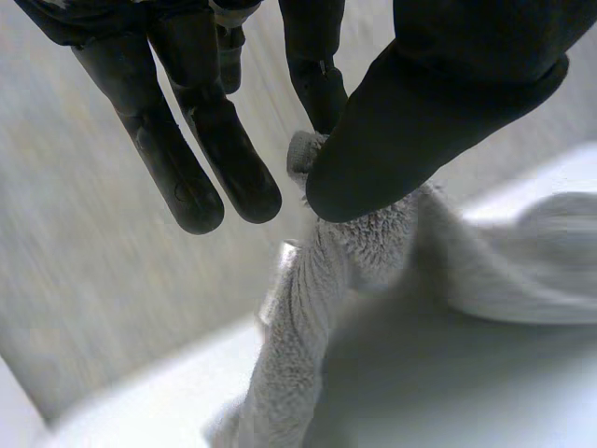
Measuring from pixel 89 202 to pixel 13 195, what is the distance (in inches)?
4.09

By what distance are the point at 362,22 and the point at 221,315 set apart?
58.8 cm

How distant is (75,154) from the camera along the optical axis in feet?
1.86

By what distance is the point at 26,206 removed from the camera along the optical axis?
557 mm

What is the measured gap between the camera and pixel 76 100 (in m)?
0.56

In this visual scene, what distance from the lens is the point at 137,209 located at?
0.60 m

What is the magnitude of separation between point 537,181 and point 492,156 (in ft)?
0.33

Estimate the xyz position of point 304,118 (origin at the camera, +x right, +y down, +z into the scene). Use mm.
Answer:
(9, -196, 657)

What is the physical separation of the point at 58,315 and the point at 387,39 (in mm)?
749

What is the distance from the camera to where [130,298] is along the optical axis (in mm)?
611

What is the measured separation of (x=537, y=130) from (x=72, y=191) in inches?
36.14

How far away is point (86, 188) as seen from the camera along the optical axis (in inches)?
22.67

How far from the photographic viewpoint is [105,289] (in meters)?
0.60

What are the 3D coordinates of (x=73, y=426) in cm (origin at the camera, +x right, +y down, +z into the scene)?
(-34.0, 29.9, 54.6)

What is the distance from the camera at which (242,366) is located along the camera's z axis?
1.675 feet

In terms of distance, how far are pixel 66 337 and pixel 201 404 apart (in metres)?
0.29

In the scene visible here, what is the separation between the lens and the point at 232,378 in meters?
0.49

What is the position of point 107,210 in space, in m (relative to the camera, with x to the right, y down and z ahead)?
(-0.309, -0.027, 0.588)
